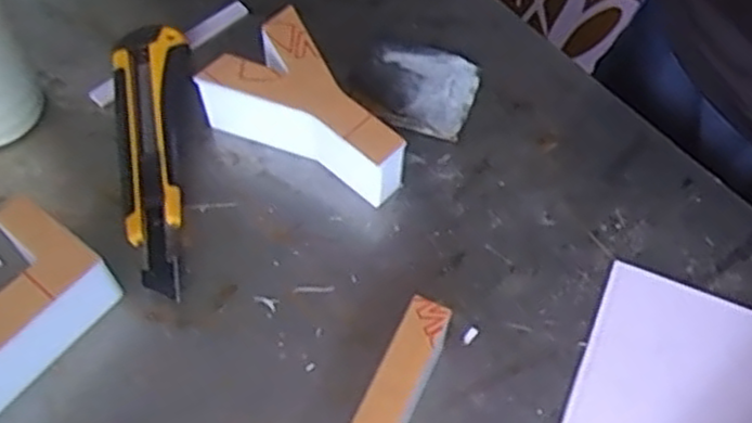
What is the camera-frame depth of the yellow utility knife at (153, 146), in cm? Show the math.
Opposite edges: (155, 25), (143, 286)
True size across the view ≈ 14.2 cm
Apparent size = √((155 - 143)² + (286 - 25)²) = 261 px
Focal length ≈ 780 px
Depth = focal length × true size / apparent size = 780 × 14.2 / 261 = 42.4 cm
